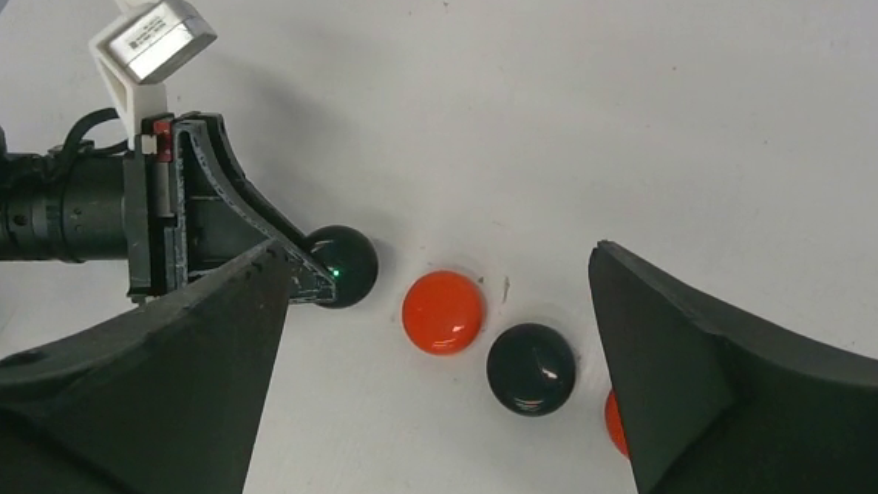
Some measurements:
> teleop check: sideways distance from claw to the black disc located at column 529, row 366 (centimeters)? Round it.
5 centimeters to the right.
> How long is a straight line from the fingertips to the red disc located at column 441, row 314 (centimeters)? Round it.
19 centimeters.
